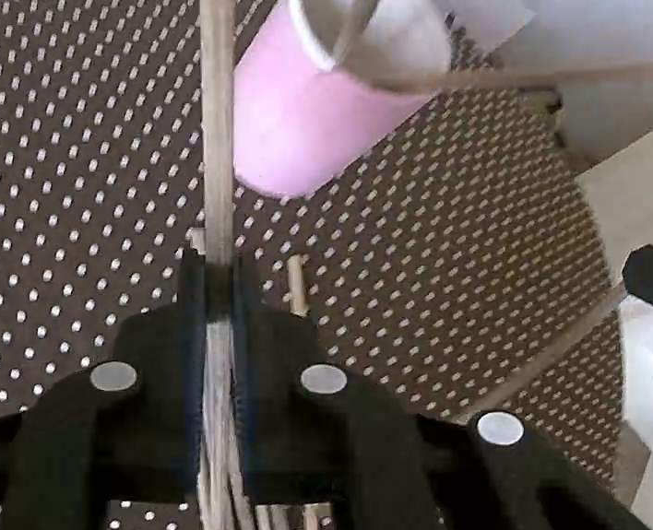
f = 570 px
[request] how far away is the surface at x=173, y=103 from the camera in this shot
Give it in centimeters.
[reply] Approximately 28.8 cm.
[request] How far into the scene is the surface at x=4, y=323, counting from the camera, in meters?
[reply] Approximately 0.221 m.
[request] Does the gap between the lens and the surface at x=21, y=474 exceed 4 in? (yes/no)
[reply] No.
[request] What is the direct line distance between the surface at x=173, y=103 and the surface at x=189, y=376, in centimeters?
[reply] Approximately 23.7 cm.
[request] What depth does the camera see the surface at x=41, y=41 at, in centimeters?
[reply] Approximately 25.8 cm.
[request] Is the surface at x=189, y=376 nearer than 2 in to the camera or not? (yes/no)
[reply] No.
